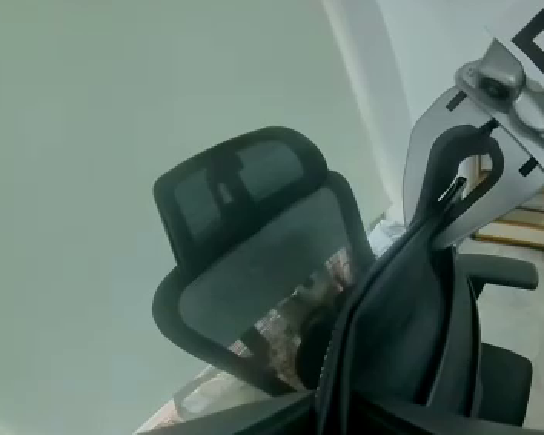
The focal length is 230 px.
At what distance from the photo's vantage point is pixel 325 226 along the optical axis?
0.603m

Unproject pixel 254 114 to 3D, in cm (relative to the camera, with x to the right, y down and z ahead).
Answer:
(-6.6, -34.2, 79.5)

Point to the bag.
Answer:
(403, 303)

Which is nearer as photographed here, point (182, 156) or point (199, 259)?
point (199, 259)

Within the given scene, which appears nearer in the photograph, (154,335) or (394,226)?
(154,335)

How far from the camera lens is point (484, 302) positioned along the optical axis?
36.62 inches

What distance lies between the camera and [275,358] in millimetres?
471

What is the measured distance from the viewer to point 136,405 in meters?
0.607

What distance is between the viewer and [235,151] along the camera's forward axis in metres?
0.494

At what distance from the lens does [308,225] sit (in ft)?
1.894

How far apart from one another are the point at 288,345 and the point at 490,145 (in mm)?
530

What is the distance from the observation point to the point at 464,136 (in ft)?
0.449

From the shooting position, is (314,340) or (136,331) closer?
(314,340)

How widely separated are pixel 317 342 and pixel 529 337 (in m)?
1.223

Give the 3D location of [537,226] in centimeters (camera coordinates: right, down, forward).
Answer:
(177.5, -6.9, 97.6)

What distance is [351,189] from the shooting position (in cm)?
63.5

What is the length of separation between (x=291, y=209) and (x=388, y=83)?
791mm

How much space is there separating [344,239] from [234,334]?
0.390 meters
